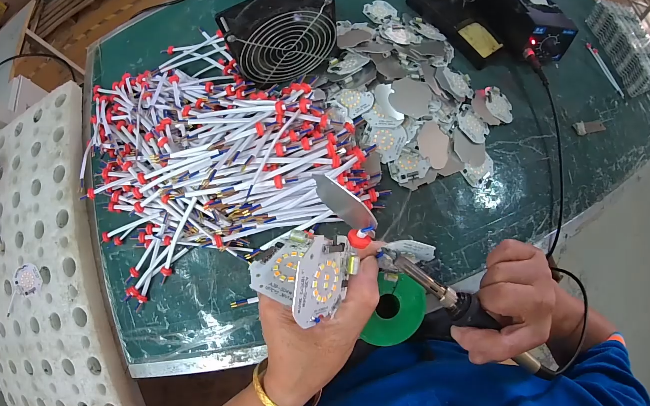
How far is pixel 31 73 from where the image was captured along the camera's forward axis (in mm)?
1309

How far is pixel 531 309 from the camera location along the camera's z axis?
168mm

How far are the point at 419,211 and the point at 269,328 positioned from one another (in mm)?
218

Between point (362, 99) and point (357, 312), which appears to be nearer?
point (357, 312)

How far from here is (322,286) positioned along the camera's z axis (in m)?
0.153

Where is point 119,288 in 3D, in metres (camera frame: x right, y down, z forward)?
(-0.259, 0.113, 0.318)

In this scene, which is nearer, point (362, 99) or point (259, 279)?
point (259, 279)

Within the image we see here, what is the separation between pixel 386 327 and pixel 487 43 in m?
0.394

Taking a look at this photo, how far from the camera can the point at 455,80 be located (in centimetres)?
34.6

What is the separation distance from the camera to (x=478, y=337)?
0.173m

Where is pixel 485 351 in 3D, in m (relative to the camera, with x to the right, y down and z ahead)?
(0.111, 0.096, 0.165)

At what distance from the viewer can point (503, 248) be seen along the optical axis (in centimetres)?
19.2

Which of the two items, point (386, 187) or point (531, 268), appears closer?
point (531, 268)

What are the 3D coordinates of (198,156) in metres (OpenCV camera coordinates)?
(-0.131, -0.050, 0.299)

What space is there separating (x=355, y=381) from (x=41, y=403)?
50.2cm

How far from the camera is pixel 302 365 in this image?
171mm

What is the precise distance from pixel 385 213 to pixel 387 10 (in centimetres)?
30.1

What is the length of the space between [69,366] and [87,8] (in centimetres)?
232.5

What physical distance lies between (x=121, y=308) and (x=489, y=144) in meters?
0.514

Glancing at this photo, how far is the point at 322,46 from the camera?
32.4 cm

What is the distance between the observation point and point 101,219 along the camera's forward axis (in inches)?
13.44
